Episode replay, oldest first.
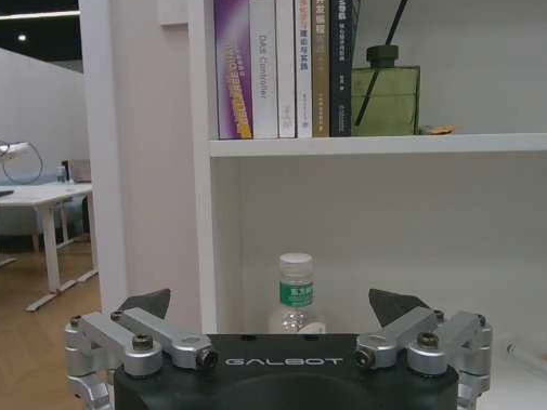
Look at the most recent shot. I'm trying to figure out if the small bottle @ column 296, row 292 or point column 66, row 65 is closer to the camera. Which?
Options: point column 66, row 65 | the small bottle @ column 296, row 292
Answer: the small bottle @ column 296, row 292
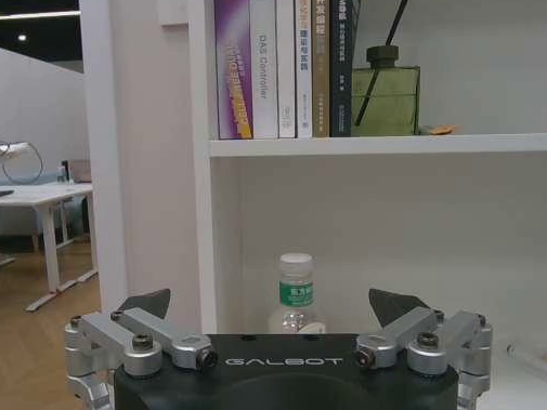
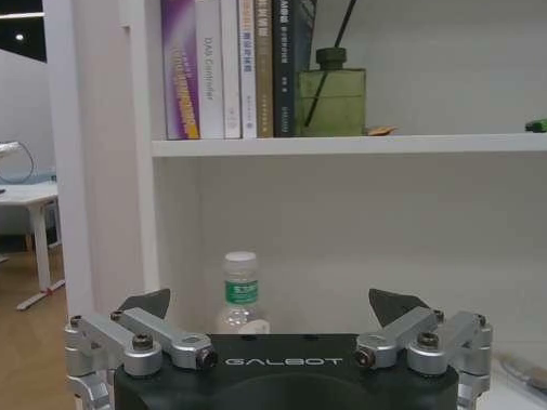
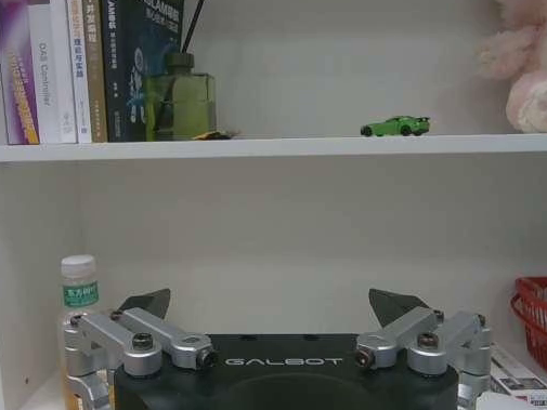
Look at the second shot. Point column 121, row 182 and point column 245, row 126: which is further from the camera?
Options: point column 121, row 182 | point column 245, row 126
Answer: point column 121, row 182
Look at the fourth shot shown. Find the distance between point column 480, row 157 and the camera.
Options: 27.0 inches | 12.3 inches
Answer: 27.0 inches
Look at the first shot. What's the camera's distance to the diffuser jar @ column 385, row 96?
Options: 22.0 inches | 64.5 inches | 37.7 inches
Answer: 22.0 inches
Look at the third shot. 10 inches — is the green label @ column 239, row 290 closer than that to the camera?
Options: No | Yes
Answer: No
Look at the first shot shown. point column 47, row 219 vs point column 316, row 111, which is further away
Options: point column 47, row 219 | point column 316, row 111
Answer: point column 47, row 219
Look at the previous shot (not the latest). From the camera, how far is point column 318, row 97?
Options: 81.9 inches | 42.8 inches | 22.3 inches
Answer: 22.3 inches
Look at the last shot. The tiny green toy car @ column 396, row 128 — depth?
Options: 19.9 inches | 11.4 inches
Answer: 19.9 inches
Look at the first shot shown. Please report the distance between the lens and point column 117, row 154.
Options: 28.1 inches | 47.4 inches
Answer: 28.1 inches
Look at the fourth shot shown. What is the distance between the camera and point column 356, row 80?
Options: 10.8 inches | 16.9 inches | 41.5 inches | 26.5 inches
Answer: 26.5 inches
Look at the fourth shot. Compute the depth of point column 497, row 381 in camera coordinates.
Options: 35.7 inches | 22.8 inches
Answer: 22.8 inches
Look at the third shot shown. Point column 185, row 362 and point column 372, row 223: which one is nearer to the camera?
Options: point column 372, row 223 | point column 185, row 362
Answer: point column 185, row 362
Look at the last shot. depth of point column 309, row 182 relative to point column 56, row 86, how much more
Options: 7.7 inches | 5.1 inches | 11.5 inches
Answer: 7.7 inches
